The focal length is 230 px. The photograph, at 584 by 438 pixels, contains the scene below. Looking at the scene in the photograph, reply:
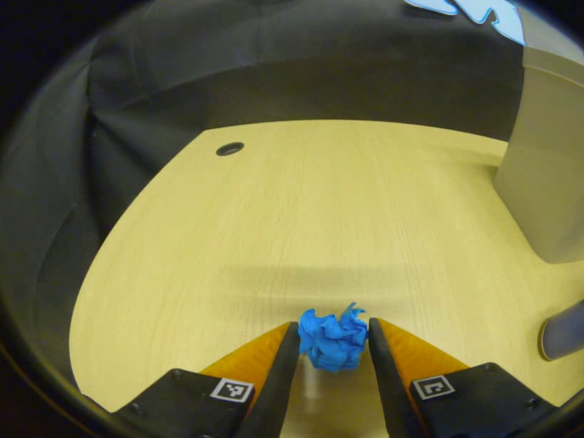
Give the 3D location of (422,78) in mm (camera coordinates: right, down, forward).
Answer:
(254, -345, 323)

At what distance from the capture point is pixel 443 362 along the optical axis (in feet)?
0.21

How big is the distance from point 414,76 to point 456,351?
0.53 meters

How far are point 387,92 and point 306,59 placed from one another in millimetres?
192

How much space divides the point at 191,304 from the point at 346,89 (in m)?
0.51

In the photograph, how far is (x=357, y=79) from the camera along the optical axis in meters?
0.37

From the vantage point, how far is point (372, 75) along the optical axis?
35.6 cm

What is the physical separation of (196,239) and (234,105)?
1.308 ft

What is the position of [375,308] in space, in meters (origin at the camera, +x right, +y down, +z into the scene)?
(0.070, 0.089, 0.170)

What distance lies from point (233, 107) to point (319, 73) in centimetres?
22.5

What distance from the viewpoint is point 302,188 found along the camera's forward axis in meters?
0.30

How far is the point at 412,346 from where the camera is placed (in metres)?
0.08

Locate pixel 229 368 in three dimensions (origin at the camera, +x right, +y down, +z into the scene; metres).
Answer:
(-0.032, 0.074, 0.077)

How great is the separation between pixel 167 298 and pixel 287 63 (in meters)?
0.51

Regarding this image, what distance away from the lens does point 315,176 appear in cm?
31.7

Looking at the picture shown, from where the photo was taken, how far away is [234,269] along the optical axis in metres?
0.22

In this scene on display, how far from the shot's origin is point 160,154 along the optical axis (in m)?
0.57
